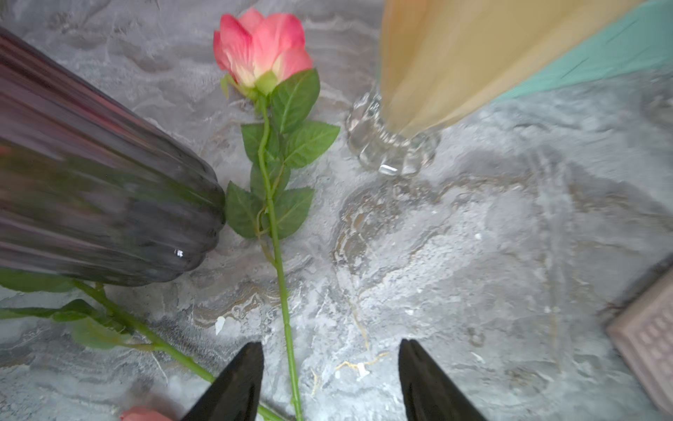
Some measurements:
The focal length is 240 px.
what correction lines the end effector up with the pink rose? horizontal and vertical
In centimeters, please.
left 5.1 centimetres, then up 11.1 centimetres
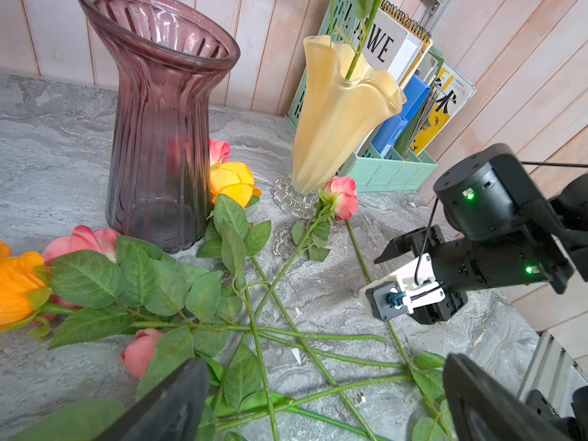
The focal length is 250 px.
what correction lines the end effector up with the purple vase near (163,121)? horizontal and vertical
In centimeters, please.
left 12.6 centimetres, then up 6.5 centimetres
